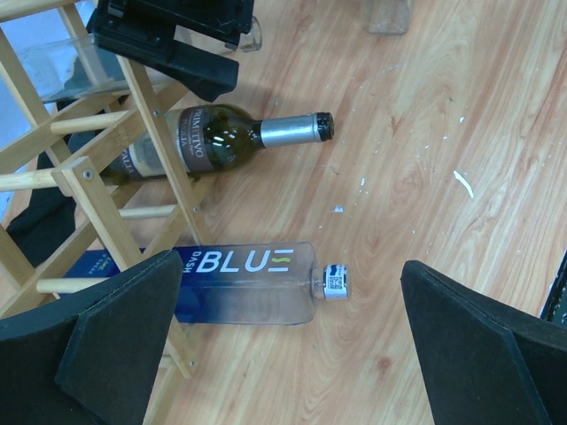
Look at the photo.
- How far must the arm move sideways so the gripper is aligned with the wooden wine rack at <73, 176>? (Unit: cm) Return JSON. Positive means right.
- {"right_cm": -14.5}
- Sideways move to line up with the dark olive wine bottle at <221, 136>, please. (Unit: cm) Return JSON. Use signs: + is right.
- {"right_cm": -7.3}
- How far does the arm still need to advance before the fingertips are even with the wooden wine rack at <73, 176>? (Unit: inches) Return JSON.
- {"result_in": 3.8}
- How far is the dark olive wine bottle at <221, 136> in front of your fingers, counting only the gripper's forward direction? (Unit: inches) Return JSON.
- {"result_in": 8.6}
